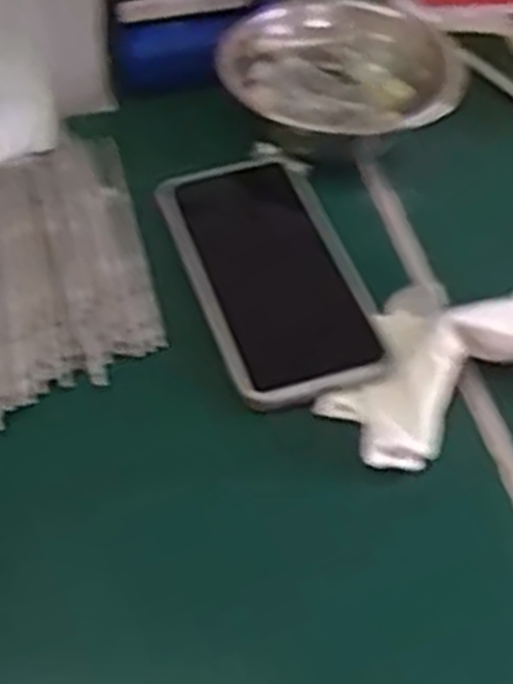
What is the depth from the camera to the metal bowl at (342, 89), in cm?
58.7
